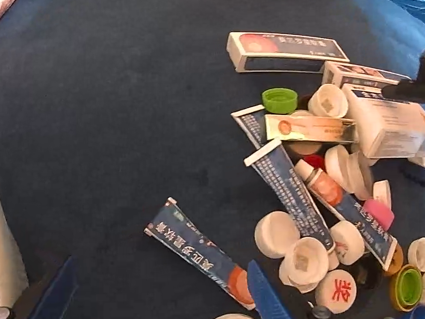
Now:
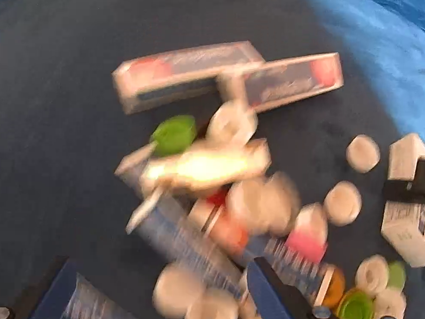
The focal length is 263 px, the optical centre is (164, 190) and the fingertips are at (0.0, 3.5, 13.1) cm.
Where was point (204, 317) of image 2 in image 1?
[299, 261]
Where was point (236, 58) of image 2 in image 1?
[327, 52]
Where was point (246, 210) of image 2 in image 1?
[339, 172]
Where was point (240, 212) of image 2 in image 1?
[335, 173]
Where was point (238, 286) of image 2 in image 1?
[329, 239]
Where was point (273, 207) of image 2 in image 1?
[356, 176]
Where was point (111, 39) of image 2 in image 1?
[212, 11]
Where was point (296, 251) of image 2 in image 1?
[373, 218]
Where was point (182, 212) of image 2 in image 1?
[291, 164]
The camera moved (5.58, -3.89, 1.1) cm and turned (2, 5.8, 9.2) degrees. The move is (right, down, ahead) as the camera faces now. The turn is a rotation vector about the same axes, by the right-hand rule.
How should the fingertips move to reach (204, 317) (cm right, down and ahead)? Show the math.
Match in image 1: (299, 261)
Lens distortion: too large to triangulate
Depth ≈ 14.9 cm
Right of the camera ≈ 2.5 cm
Down from the camera ≈ 7.9 cm
From the fingertips = (right, down, depth) − fingertips = (2.5, 7.9, 14.9) − (0.0, 3.5, 13.1) = (2.5, 4.4, 1.8) cm
Between the fingers? no
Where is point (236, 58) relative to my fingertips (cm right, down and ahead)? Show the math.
Match in image 1: (327, 52)
Lens distortion: too large to triangulate
Depth ≈ 21.5 cm
Right of the camera ≈ 6.7 cm
Down from the camera ≈ -12.2 cm
From the fingertips = (right, down, depth) − fingertips = (6.7, -12.2, 21.5) − (0.0, 3.5, 13.1) = (6.7, -15.7, 8.4) cm
Between the fingers? no
